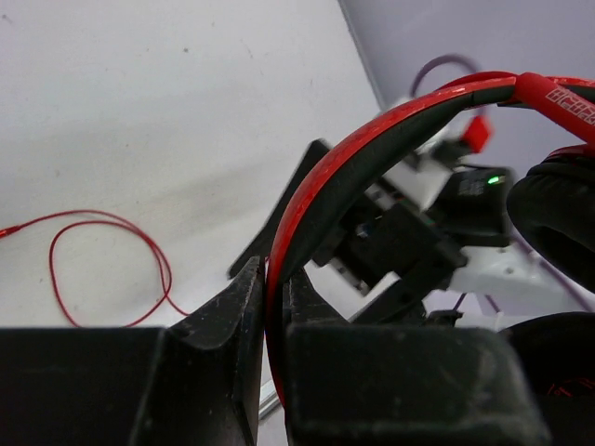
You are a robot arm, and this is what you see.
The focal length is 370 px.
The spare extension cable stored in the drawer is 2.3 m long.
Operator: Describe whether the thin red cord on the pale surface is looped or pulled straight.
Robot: The thin red cord is lying in a loose loop.
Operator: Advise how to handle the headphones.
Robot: Grip the headband gently and lift slowly so that no attached cable gets snagged or yanked.
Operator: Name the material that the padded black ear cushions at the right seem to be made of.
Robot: Soft fabric or foam
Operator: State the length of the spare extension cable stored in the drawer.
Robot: The spare extension cable is 2.3 m long.
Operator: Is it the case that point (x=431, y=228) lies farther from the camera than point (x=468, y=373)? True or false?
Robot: true
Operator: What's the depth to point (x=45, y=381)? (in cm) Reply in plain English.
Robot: Roughly 3.1 centimetres from the viewpoint.
